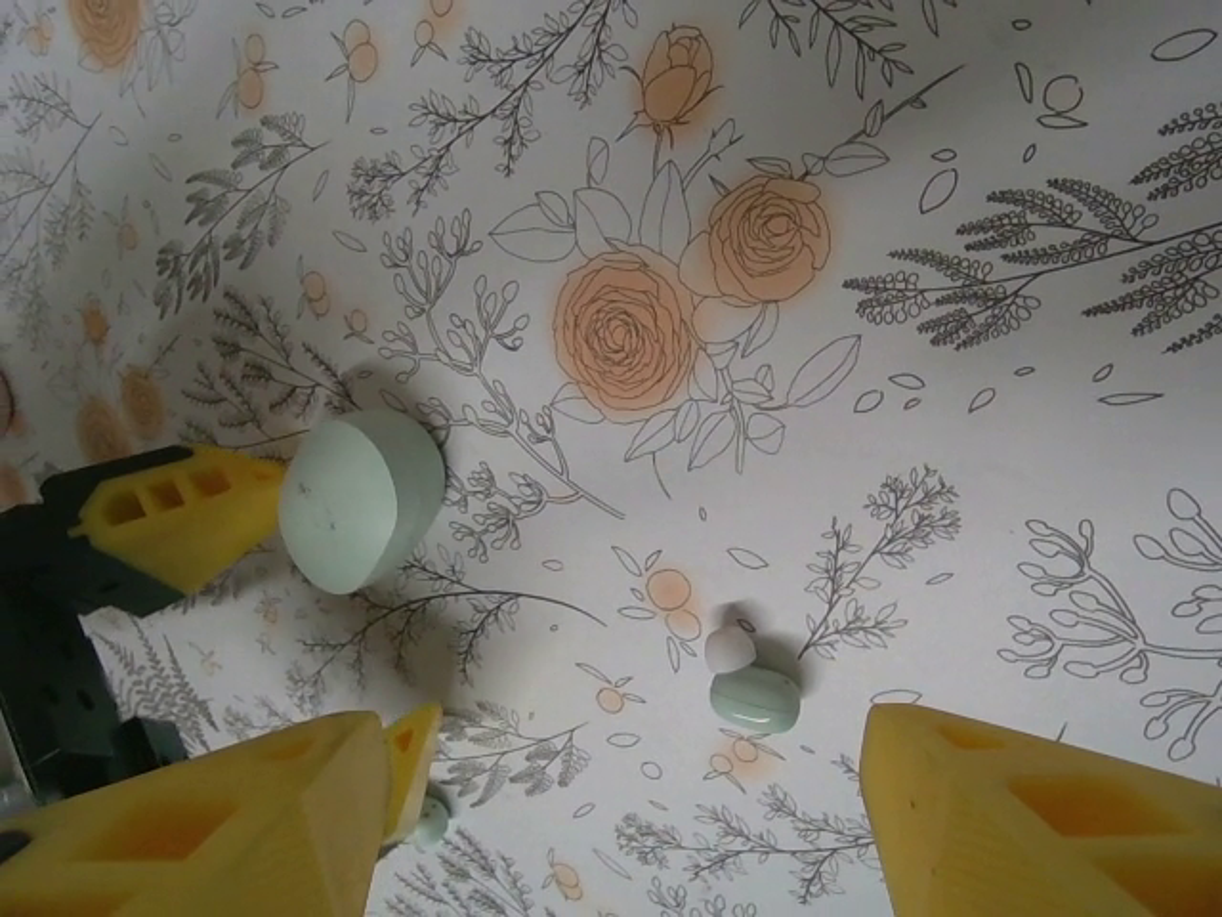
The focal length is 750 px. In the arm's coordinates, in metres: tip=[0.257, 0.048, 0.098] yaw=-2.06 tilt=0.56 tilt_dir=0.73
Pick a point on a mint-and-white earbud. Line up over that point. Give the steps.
Mint-and-white earbud: pixel (749, 686)
Going straight down, the gripper lands at: (821, 530)
Error right in the picture ≈ -0.012 m
Error up in the picture ≈ -0.038 m
Picture right, in the arm's axes = (cos(yaw), sin(yaw)) = (cos(-2.06), sin(-2.06)) = (-0.470, -0.883)
Picture up, in the arm's axes = (-sin(yaw), cos(yaw)) = (0.883, -0.470)
Move = error right × picture right + error up × picture up = -0.012 × (-0.470, -0.883) + (-0.038) × (0.883, -0.470) = (-0.028, 0.028) m
Goal = tip + move = (0.257, 0.048) + (-0.028, 0.028) = (0.229, 0.076) m
Distance to move = √((-0.028)² + 0.028²) = 0.040 m
Lined up before moving (within 0.02 m)? 0.040 ≥ 0.02, so no
